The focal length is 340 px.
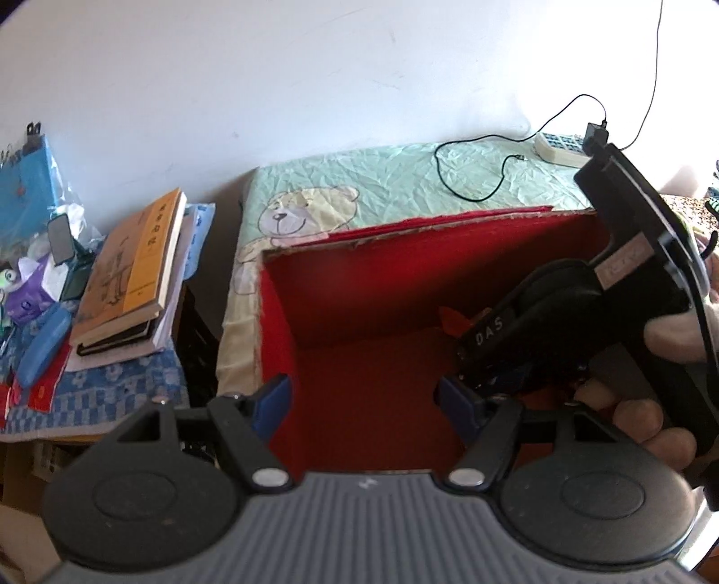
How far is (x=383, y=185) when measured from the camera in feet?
1.661

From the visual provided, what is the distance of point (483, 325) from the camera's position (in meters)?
0.160

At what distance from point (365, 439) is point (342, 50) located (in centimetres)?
56.8

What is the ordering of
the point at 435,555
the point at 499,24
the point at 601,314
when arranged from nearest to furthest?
the point at 435,555
the point at 601,314
the point at 499,24

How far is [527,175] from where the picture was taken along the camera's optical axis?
524 mm

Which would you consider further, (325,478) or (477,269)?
(477,269)

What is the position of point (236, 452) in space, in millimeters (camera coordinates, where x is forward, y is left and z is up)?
(67, 31, -36)

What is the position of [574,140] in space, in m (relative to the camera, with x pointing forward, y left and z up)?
(0.568, -0.442, 0.342)

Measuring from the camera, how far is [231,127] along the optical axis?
0.510 m

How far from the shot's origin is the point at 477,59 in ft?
1.603

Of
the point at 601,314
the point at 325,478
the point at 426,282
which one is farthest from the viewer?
the point at 426,282

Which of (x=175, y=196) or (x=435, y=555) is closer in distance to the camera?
(x=435, y=555)

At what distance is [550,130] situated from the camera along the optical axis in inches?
24.16

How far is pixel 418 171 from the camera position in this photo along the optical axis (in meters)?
0.530

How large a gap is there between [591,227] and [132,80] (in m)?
0.707

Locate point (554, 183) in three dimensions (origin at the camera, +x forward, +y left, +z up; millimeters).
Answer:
(508, -328, 205)

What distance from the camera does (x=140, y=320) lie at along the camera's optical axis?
1.092ft

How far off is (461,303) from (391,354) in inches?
3.21

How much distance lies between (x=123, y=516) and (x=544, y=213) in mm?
296

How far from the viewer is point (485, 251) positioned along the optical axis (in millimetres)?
260

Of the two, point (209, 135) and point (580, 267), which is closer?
point (580, 267)

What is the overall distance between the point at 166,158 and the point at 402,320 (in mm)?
547

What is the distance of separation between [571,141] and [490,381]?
643mm
